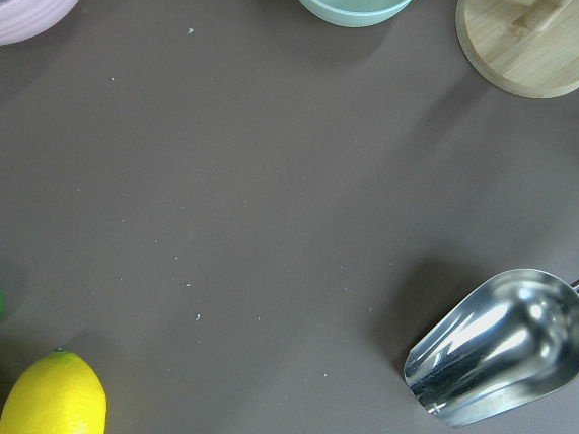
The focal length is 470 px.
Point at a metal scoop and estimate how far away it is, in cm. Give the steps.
Pixel: (514, 342)
Opposite edges: (512, 270), (557, 388)
Span in pixels = sqrt((557 - 512)^2 + (388 - 270)^2) = 126 px
Actual span ≈ 9.5 cm
Depth = focal length * actual span / span in pixels = 470 * 9.5 / 126 = 35.4 cm
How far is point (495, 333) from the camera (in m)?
0.380
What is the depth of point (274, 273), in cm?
39.2
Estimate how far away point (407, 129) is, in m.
0.429
